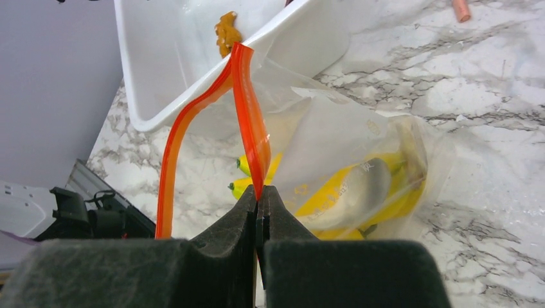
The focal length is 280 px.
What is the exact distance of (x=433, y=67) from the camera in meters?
0.325

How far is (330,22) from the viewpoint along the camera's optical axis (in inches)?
12.14

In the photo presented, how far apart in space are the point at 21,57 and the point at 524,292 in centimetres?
87.2

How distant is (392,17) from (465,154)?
202mm

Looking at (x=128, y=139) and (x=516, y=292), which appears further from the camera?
(x=128, y=139)

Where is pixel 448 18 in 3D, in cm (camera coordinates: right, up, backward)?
(20.8, 16.3, -32.8)

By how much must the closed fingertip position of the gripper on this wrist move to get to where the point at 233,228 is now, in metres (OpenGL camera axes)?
(-0.006, -0.004, 0.063)

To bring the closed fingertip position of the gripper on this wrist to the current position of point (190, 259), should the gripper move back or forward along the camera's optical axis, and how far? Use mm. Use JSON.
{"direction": "back", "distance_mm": 117}

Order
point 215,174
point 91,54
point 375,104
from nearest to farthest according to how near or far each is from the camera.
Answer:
point 375,104 → point 215,174 → point 91,54

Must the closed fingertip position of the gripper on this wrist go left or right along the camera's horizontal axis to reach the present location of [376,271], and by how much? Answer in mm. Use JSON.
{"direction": "right", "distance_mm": 19}

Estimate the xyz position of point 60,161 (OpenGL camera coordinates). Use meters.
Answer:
(-0.534, -0.014, -0.687)

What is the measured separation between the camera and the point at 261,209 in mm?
106

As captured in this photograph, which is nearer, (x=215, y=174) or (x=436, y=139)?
(x=436, y=139)

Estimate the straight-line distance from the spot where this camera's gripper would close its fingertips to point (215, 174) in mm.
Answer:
325

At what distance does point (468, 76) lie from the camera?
304 millimetres

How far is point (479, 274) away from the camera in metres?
0.261

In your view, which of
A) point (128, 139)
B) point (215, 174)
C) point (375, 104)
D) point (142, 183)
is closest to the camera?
point (375, 104)

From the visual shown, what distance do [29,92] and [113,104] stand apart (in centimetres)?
15.9

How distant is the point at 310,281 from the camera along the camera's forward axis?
0.031 m

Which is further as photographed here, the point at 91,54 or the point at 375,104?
the point at 91,54

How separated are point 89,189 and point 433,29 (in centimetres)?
74.7

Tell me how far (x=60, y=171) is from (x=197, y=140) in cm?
45.0

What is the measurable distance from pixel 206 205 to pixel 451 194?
343 millimetres

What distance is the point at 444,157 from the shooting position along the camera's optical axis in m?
0.298

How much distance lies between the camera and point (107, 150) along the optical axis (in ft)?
2.159

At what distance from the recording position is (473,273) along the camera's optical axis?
263 millimetres

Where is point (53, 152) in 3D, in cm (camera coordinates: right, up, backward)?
(-53.7, 0.9, -66.7)
